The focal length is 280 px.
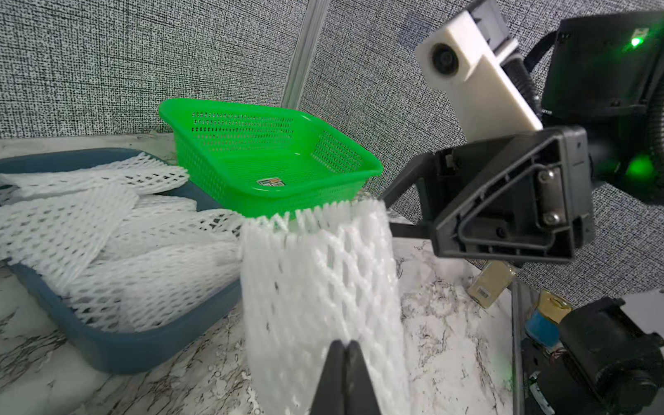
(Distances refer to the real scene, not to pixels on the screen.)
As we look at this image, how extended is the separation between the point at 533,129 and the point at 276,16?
0.686m

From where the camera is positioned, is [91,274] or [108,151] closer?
[91,274]

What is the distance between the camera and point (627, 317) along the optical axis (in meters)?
0.294

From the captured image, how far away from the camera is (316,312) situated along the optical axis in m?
0.095

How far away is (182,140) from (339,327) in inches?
14.75

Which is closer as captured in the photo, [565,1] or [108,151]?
[108,151]

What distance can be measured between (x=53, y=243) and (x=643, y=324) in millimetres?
541

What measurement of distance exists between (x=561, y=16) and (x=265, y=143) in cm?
61.3

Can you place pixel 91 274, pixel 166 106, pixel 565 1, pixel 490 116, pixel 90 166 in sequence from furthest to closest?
pixel 565 1 > pixel 166 106 > pixel 90 166 > pixel 91 274 > pixel 490 116

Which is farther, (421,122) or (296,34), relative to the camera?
(296,34)

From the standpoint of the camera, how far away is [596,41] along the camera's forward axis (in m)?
0.167

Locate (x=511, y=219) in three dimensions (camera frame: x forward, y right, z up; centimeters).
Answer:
(14.1, 9.3, -0.6)

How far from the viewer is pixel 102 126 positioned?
1.611 ft

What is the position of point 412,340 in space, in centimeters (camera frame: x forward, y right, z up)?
(36.9, 10.7, -16.3)

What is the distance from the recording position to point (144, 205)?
0.281 metres

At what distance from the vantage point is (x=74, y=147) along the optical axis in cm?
41.0

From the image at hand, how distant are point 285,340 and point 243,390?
192 millimetres

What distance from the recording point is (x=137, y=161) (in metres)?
0.319

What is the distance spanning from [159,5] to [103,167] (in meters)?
0.349

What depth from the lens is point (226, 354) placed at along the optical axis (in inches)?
10.56

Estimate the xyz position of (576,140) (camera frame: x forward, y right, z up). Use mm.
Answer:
(131, 120, 31)

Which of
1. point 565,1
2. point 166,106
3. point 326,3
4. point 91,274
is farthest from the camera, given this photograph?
point 326,3

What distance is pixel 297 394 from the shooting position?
101 mm
